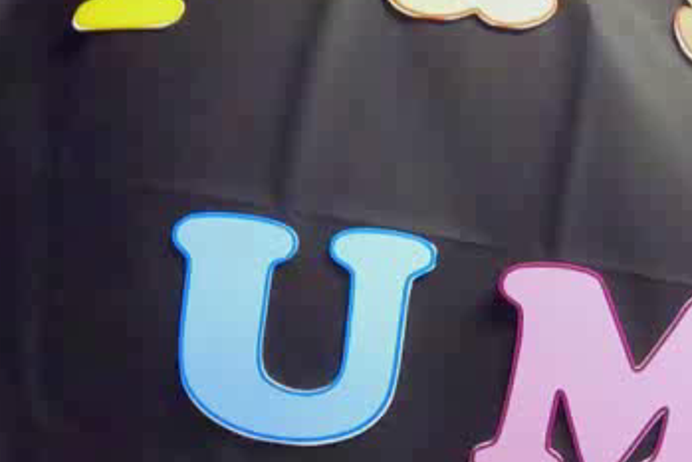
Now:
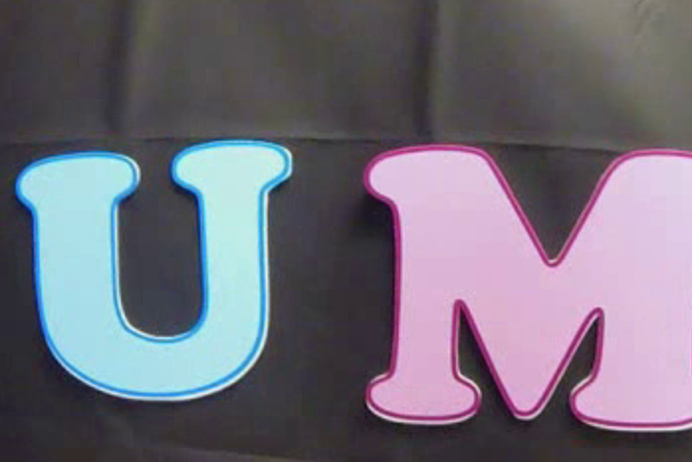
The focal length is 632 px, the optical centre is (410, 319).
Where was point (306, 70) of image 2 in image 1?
[456, 176]
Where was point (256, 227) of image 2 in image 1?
[399, 308]
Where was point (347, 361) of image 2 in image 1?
[453, 427]
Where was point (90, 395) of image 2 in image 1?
[216, 431]
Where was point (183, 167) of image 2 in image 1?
[341, 246]
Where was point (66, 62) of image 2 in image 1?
[232, 122]
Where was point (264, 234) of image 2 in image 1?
[405, 316]
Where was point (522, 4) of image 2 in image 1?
[643, 151]
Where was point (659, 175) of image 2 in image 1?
out of view
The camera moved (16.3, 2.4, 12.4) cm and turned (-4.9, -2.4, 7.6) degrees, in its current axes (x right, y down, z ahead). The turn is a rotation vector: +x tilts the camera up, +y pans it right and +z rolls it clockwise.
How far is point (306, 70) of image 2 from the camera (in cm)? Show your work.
In image 1: (456, 176)
Lens distortion: too large to triangulate
Depth ≈ 58.2 cm
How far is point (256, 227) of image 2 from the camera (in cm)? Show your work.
In image 1: (399, 308)
Lens distortion: too large to triangulate
Depth ≈ 60.5 cm
